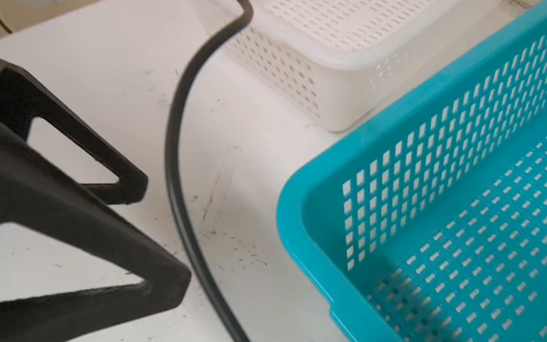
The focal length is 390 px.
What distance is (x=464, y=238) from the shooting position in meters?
0.29

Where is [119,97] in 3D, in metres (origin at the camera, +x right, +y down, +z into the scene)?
(-0.151, -0.065, 0.403)

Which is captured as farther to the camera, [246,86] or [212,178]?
[246,86]

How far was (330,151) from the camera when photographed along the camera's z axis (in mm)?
208

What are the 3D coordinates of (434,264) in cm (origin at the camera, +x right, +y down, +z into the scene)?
(11.8, 6.5, 27.6)

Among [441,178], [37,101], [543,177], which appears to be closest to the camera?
[37,101]

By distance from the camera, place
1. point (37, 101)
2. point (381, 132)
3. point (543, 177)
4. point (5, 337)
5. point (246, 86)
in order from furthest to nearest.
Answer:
point (246, 86) → point (543, 177) → point (381, 132) → point (37, 101) → point (5, 337)

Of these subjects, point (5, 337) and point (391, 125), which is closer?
point (5, 337)

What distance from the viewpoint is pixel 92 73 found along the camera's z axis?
426 millimetres

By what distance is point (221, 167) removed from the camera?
34.3 cm

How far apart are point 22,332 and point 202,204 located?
211 millimetres

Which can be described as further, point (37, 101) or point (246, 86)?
point (246, 86)

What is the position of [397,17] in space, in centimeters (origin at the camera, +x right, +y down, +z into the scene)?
(13.8, -15.6, 45.5)

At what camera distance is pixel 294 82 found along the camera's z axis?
334 millimetres

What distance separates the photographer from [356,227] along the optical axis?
242 millimetres

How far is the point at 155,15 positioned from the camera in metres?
0.48

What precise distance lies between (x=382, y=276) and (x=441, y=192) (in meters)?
0.08

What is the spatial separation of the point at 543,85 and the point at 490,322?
0.636ft

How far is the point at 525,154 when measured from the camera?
33.5 cm

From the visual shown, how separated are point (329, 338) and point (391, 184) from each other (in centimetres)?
10.4

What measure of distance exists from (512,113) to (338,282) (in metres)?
0.24

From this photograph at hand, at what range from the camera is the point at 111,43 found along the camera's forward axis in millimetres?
455

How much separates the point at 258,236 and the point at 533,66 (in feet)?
0.78
